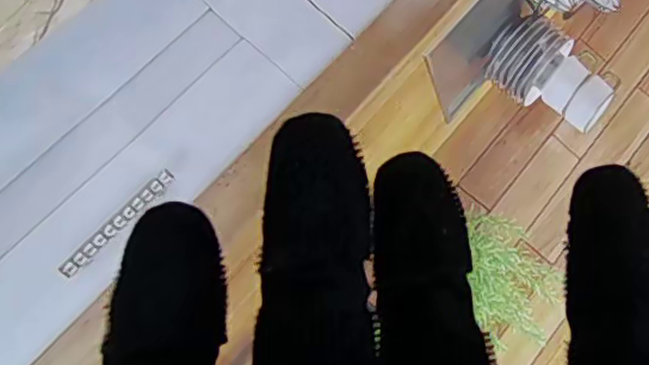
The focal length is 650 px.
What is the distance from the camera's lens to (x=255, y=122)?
1.380 ft

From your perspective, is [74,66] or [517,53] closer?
[74,66]

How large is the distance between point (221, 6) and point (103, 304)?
0.192 m

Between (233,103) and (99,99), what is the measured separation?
2.92 inches

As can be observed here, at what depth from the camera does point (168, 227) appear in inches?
4.98

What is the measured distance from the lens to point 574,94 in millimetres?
438

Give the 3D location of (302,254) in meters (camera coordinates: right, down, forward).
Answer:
(-0.003, 0.011, 0.102)

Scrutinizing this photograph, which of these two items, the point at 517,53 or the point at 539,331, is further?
the point at 517,53

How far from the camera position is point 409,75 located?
434mm

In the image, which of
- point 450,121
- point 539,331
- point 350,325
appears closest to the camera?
point 350,325

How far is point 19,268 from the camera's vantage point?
0.383 m

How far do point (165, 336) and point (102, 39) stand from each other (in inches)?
12.98

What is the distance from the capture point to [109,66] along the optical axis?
41.0cm

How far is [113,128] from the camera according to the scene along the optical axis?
40.5cm

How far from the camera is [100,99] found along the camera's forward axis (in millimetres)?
406

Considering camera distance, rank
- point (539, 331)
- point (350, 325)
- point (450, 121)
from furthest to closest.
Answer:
point (450, 121) → point (539, 331) → point (350, 325)

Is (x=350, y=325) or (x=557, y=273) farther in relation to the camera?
(x=557, y=273)

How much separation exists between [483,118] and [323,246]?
350 mm

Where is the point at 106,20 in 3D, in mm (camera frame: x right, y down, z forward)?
(-125, -95, 413)

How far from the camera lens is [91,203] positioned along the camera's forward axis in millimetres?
396

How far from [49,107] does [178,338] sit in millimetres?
317

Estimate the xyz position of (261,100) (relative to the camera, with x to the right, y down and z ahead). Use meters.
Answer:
(-0.036, -0.051, 0.423)
